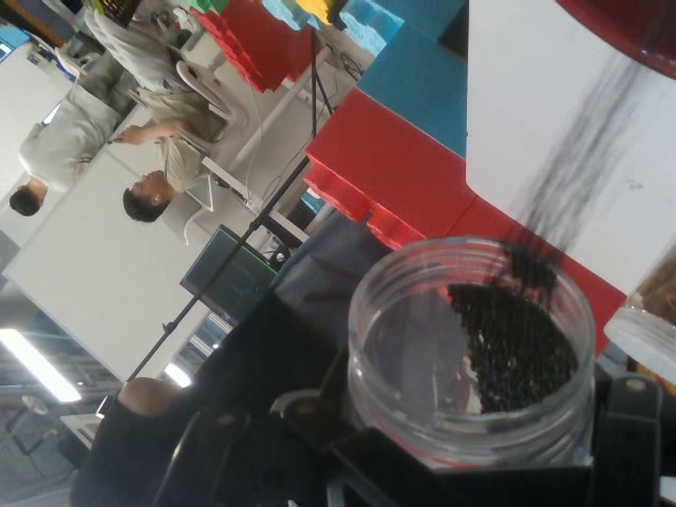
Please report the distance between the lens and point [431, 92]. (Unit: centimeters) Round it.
roughly 108 cm
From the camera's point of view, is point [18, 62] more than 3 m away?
yes
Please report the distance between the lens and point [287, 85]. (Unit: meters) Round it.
roughly 2.91 m
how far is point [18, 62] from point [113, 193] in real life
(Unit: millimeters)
roughly 2511 mm
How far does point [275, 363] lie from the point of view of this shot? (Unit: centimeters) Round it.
roughly 113 cm
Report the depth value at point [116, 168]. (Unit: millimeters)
roughly 3200 mm
